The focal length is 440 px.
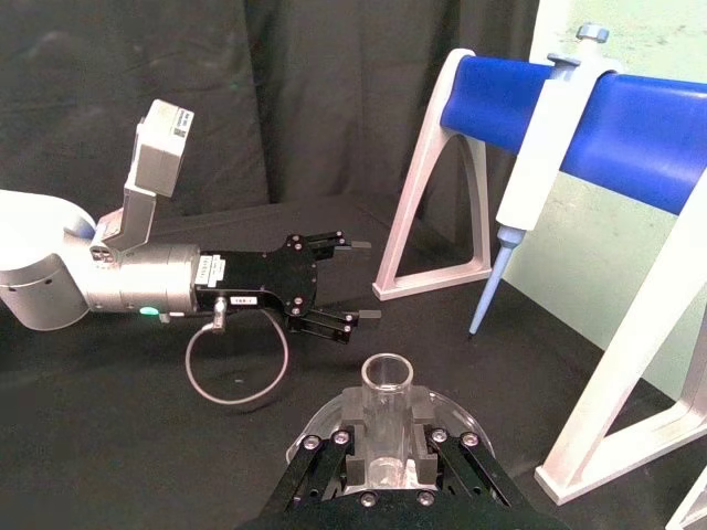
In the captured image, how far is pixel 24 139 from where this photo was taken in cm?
61.7

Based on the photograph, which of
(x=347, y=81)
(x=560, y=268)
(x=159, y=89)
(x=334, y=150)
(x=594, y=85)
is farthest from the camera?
(x=560, y=268)

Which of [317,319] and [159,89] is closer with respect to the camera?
[317,319]

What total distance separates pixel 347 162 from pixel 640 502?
25.96 inches

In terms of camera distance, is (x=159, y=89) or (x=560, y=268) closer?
(x=159, y=89)

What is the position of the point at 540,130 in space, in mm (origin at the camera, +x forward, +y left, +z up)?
(294, -128, 92)

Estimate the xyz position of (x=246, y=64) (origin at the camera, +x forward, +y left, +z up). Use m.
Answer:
(0.667, 0.163, 0.311)

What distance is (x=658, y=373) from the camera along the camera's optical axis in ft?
2.345

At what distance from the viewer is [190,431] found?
361 millimetres

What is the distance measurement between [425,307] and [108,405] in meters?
0.345

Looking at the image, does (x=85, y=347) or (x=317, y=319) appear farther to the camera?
(x=85, y=347)

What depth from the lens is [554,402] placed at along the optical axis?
0.399 m

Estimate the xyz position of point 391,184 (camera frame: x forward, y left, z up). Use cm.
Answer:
(85.3, -7.6, 15.9)

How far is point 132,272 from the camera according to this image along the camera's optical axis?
12.81 inches

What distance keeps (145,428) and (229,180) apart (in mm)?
475

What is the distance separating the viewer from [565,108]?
28.4 centimetres

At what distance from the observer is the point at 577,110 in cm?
28.5

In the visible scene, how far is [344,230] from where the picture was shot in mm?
705

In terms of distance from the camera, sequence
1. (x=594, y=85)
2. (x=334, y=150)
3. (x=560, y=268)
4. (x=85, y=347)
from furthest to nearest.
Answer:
(x=560, y=268)
(x=334, y=150)
(x=85, y=347)
(x=594, y=85)

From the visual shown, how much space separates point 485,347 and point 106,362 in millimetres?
389

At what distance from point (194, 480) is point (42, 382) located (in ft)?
0.655

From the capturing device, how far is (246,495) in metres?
0.315

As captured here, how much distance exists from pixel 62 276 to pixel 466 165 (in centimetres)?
41.4
